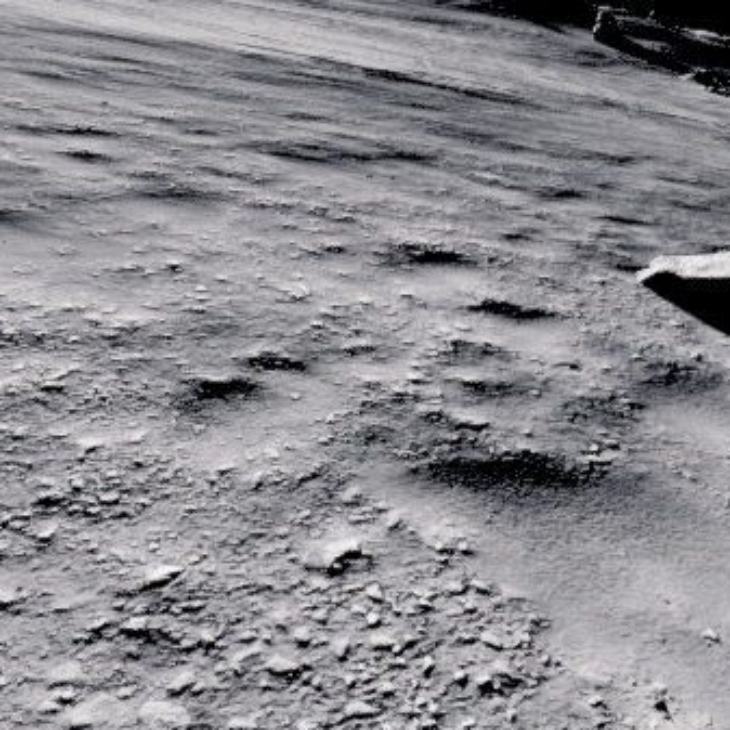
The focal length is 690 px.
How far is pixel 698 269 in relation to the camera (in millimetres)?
5747

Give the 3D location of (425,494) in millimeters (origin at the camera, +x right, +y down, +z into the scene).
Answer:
(259, 492, 2884)

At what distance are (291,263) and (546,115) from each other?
13167 millimetres

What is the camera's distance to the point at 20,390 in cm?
308

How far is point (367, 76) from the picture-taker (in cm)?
1617

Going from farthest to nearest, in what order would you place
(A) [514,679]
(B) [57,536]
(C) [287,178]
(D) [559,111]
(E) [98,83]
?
(D) [559,111], (E) [98,83], (C) [287,178], (B) [57,536], (A) [514,679]

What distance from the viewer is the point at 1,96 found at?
26.2ft

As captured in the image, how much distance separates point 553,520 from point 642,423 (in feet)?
3.75

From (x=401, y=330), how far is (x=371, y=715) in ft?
8.05

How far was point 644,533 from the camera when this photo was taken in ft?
9.44

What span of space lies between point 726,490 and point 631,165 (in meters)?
10.0

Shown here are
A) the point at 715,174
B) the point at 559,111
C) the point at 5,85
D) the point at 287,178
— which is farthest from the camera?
the point at 559,111

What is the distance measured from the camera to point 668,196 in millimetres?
9976

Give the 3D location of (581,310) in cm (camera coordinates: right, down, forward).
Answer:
(164, -42, 506)

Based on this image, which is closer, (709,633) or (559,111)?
(709,633)

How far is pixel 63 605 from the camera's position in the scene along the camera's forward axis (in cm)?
222

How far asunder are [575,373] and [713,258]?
10.2ft

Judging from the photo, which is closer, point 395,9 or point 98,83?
point 98,83

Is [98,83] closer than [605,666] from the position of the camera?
No

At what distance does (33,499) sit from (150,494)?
36cm

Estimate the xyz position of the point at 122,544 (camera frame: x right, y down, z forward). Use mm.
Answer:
(-744, 536, 2439)

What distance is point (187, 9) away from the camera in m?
23.0

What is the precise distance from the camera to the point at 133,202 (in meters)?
5.47
